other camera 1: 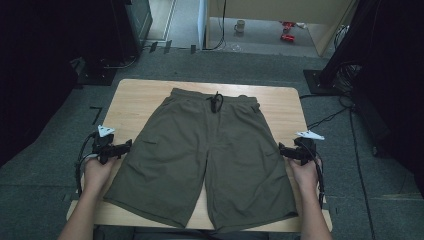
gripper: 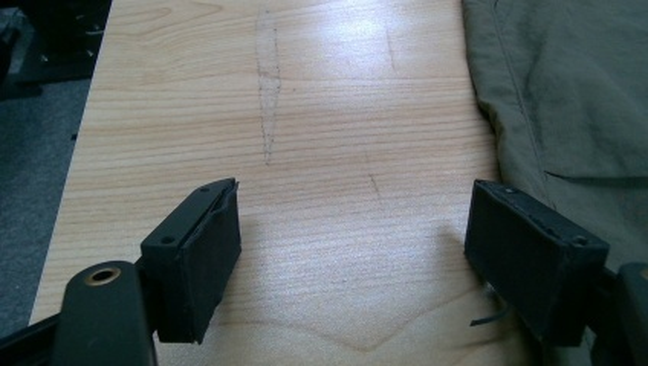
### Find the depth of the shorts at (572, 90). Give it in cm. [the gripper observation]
12.5

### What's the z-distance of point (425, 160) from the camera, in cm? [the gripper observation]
12.1

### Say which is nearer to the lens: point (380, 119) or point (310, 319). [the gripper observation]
point (310, 319)

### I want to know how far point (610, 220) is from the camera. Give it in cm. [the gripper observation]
10.5

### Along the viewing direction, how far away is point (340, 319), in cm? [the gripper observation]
9.5

